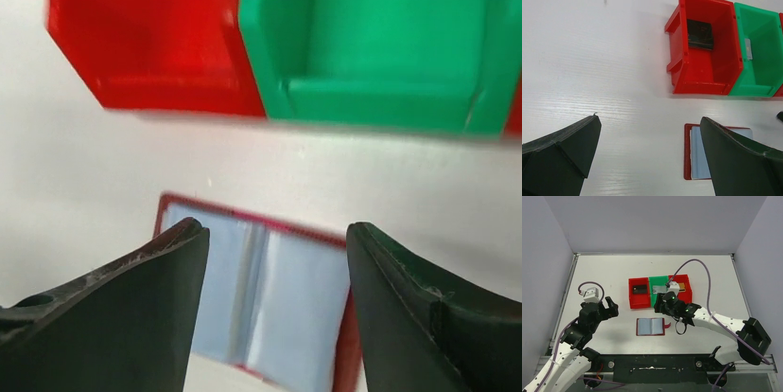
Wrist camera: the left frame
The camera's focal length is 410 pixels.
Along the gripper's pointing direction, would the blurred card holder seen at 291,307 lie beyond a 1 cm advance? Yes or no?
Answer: yes
